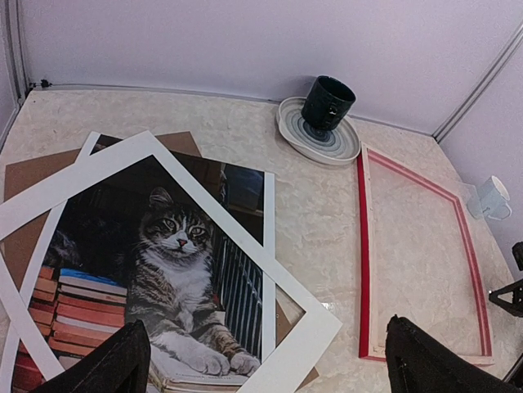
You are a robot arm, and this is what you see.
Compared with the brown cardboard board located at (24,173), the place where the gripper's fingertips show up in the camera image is lower.
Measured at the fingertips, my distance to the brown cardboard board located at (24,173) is 403 mm.
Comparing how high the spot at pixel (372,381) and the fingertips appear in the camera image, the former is lower.
